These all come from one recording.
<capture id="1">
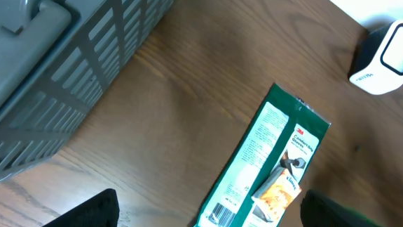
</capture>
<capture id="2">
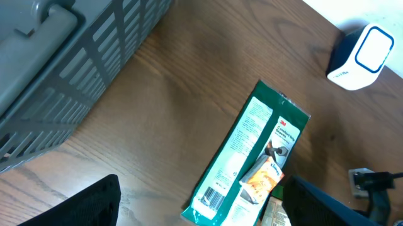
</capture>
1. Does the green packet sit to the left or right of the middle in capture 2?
right
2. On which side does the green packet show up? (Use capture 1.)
right
